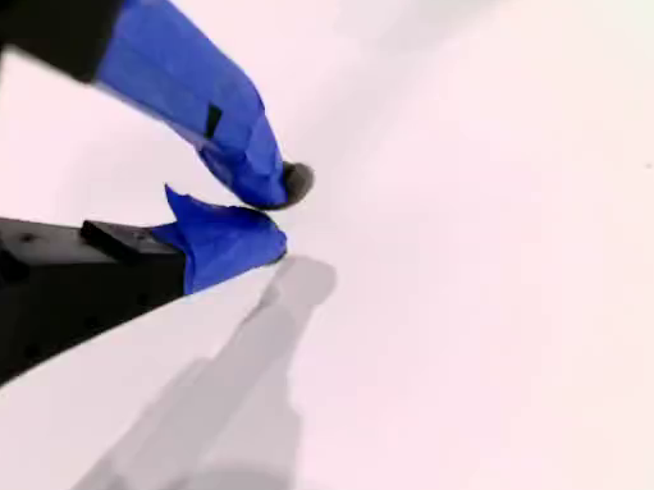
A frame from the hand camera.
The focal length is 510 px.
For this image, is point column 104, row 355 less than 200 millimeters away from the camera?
Yes
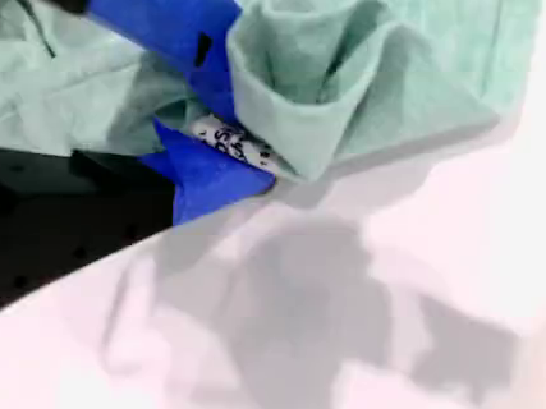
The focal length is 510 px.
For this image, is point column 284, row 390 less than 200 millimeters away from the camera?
Yes
